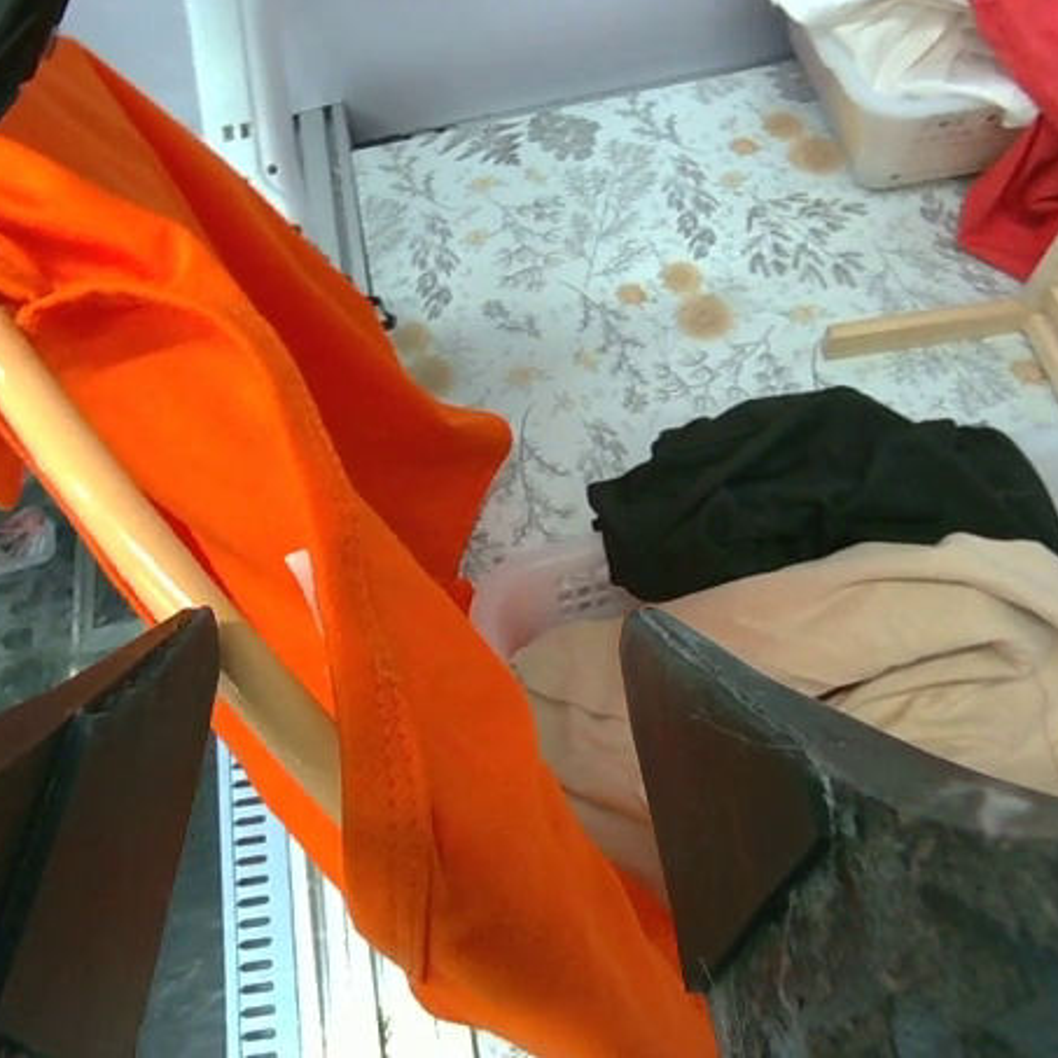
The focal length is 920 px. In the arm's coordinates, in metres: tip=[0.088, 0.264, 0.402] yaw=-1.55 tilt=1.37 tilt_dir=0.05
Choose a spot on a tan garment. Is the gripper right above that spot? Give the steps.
Tan garment: pixel (968, 648)
Spot straight below the gripper: (531, 887)
Gap right in the image ≈ 0.183 m
Gap up in the image ≈ 0.067 m
Image right, in the arm's axes = (cos(yaw), sin(yaw)) = (cos(-1.55), sin(-1.55)) = (0.021, -1.000)
Image up, in the arm's axes = (-sin(yaw), cos(yaw)) = (1.000, 0.021)
Move = gap right × image right + gap up × image up = 0.183 × (0.021, -1.000) + 0.067 × (1.000, 0.021) = (0.071, -0.182) m
Target = tip + move = (0.088, 0.264) + (0.071, -0.182) = (0.159, 0.082) m
Length of the move = √(0.071² + (-0.182)²) = 0.195 m
Lined up (within 0.02 m)? 0.195 ≥ 0.02, so no
